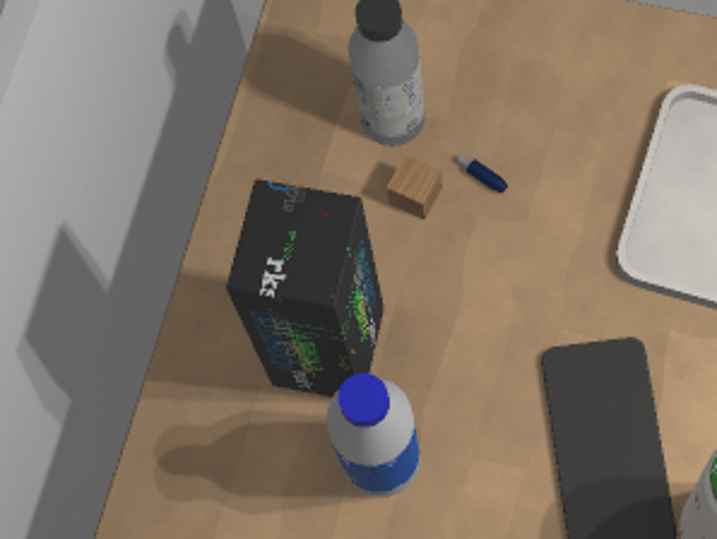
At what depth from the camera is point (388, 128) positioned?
3.593 ft

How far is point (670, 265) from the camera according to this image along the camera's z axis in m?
1.065

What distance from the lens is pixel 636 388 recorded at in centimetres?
102.8

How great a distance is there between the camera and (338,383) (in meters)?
1.018

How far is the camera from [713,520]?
881mm

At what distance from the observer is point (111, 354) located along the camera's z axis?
3.998 feet

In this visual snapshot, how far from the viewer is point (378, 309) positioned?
1.048 meters
